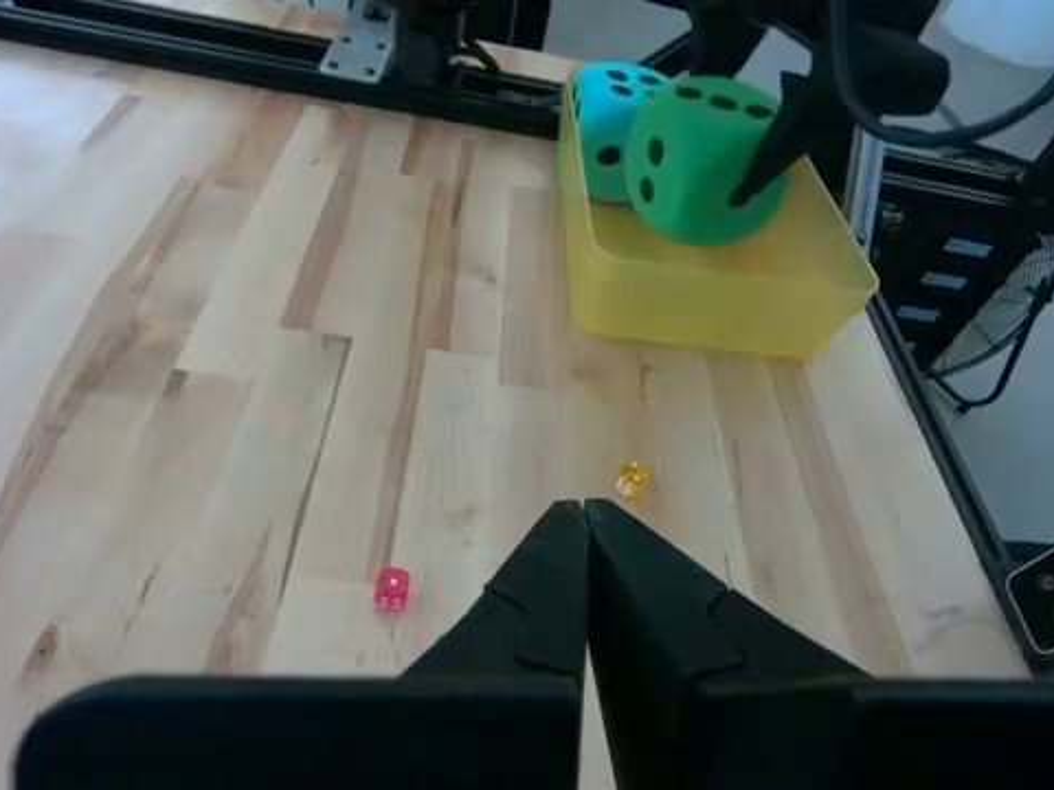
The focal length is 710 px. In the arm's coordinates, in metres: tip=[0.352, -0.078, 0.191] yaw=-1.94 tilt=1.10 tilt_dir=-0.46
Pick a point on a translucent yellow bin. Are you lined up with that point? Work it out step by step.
Translucent yellow bin: at (760, 295)
Going straight down, the gripper lands: below the picture
Error right in the picture ~ 0.165 m
Error up in the picture ~ 0.280 m
Picture right, in the arm's axes = (cos(yaw), sin(yaw)) = (cos(-1.94), sin(-1.94)) = (-0.361, -0.933)
Picture up, in the arm's axes = (-sin(yaw), cos(yaw)) = (0.933, -0.361)
Move = error right * picture right + error up * picture up = 0.165 * (-0.361, -0.933) + 0.280 * (0.933, -0.361) = (0.202, -0.255) m
Target = tip + move = (0.352, -0.078) + (0.202, -0.255) = (0.554, -0.333) m
Distance to move = sqrt(0.202**2 + (-0.255)**2) = 0.325 m
Lined up (within 0.02 m)? 0.325 >= 0.02, so no
